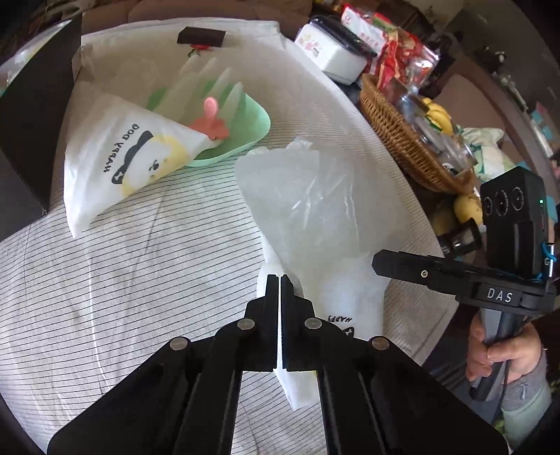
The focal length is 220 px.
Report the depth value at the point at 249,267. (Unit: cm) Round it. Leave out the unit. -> 17
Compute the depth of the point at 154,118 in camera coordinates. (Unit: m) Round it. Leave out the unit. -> 0.13
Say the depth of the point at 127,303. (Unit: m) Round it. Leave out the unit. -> 0.12
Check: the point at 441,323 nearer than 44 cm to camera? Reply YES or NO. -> YES
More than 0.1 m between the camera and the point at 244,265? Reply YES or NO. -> YES
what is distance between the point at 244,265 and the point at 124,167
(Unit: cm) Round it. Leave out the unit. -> 12
